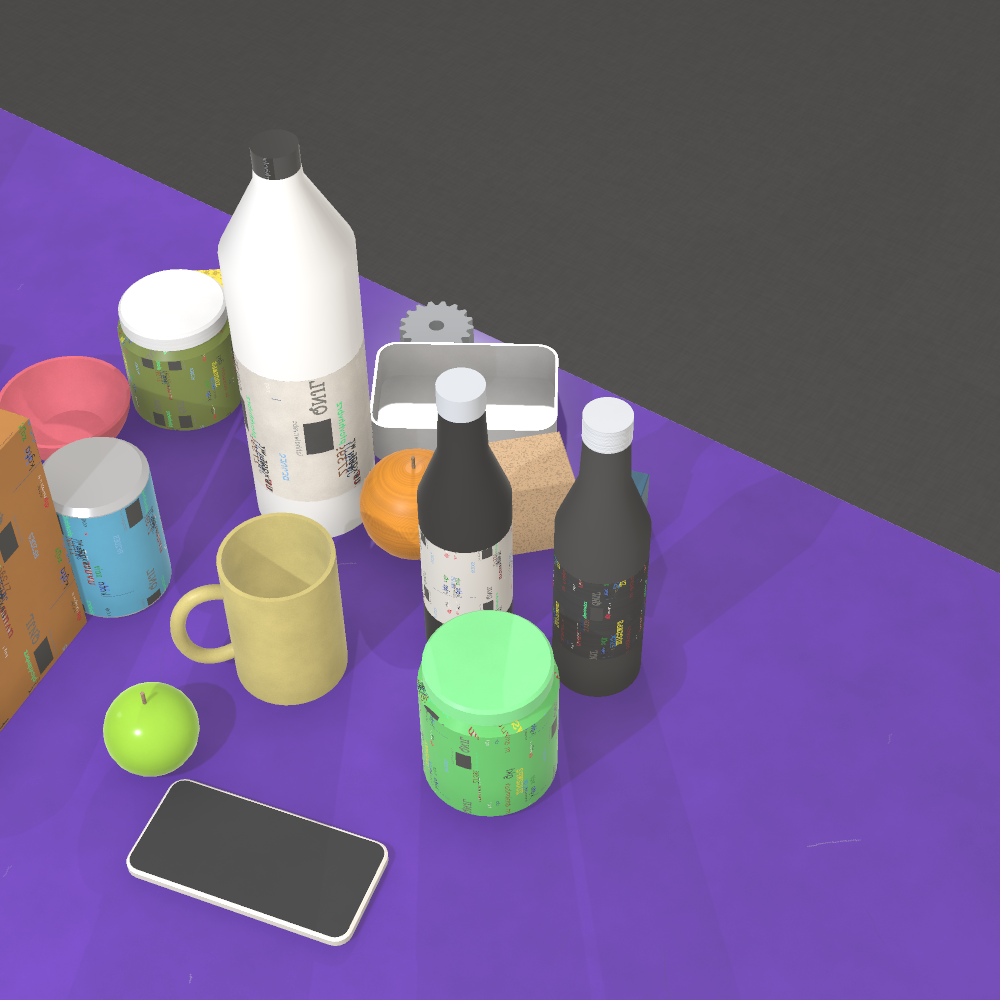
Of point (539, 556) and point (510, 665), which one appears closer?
point (510, 665)

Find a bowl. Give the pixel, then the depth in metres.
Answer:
(68, 400), 1.359 metres

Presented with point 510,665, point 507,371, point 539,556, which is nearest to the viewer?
point 510,665

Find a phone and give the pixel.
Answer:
[259, 861]

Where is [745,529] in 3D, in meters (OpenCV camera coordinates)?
(0.177, 0.021, 1.274)

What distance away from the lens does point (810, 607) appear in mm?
1223

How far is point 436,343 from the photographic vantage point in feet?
4.463

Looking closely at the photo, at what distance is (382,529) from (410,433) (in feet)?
0.363

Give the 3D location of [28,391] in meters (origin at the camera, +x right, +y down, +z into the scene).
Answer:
(-0.358, -0.082, 1.345)

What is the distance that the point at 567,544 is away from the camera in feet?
3.538

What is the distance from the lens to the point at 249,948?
1049 millimetres

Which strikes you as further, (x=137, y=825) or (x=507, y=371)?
(x=507, y=371)

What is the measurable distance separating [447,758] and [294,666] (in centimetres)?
13.2

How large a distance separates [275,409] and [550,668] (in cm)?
27.3

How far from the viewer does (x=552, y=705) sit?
41.67 inches

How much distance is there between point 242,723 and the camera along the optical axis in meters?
1.161

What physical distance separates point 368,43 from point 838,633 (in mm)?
1873

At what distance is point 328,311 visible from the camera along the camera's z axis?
1126 mm

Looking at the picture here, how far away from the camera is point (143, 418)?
1.349 m
